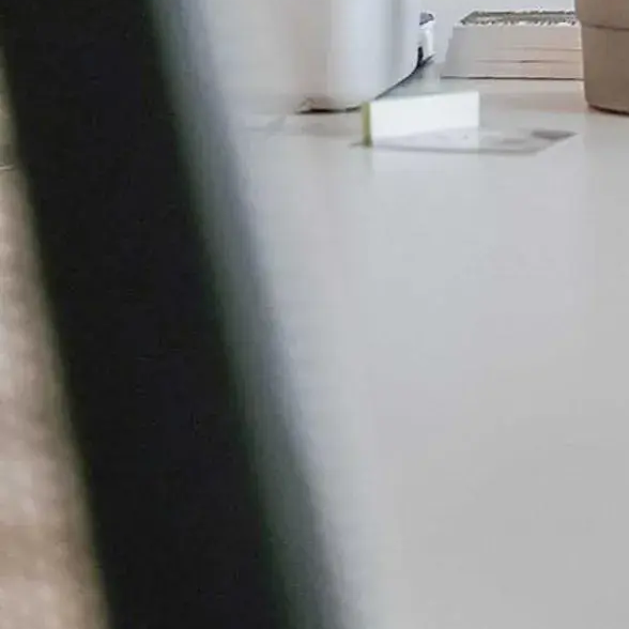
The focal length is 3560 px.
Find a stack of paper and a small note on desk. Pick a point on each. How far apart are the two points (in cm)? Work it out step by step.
Stack of paper: pixel (515, 47), depth ≈ 153.5 cm
Small note on desk: pixel (420, 114), depth ≈ 140.3 cm
Difference across the image ≈ 4.0 cm
Depth difference = 153.5 − 140.3 = 13.2 cm
Straight-line distance = √(difference across the image² + depth difference²) = √(4.0² + 13.2²) = 13.8 cm
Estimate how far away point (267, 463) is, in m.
0.705
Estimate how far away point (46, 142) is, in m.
0.701
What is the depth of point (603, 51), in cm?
144.1
